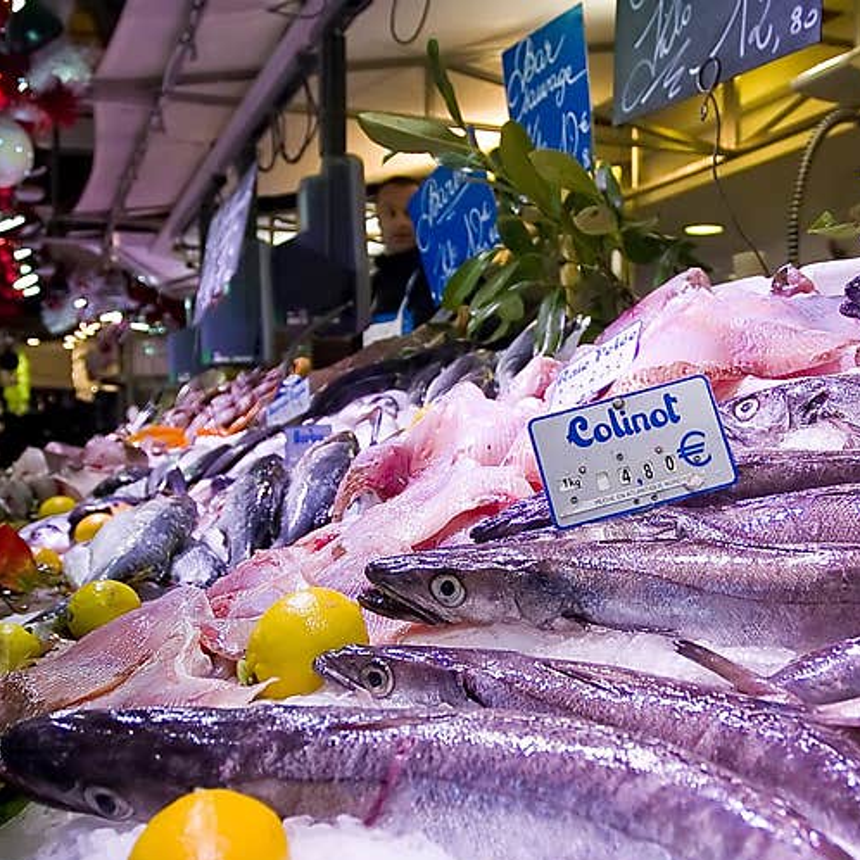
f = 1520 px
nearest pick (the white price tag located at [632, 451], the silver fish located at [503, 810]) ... the silver fish
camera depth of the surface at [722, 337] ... 1.25 m
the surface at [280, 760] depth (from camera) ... 0.66 m
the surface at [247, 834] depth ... 0.60 m
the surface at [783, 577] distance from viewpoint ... 0.79 m
